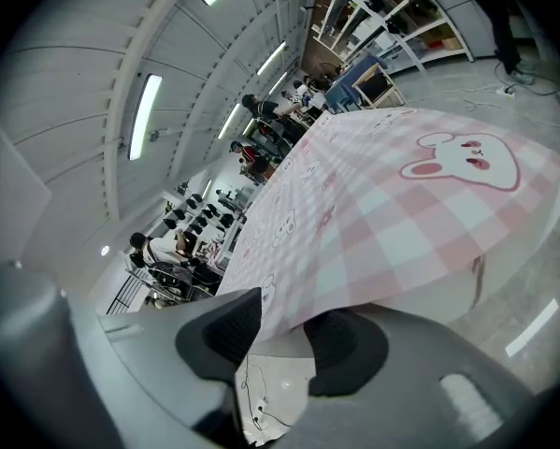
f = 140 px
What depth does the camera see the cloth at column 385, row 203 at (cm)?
10.5 cm.
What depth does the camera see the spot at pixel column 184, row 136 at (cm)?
256.9 cm.
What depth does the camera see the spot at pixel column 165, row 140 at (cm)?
211.8 cm.
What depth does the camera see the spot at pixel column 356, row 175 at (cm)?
16.3 cm.
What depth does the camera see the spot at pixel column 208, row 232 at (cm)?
162.6 cm.
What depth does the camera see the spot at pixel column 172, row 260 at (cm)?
107.0 cm.
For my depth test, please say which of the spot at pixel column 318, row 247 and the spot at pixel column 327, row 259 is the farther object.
The spot at pixel column 318, row 247, I'd say.
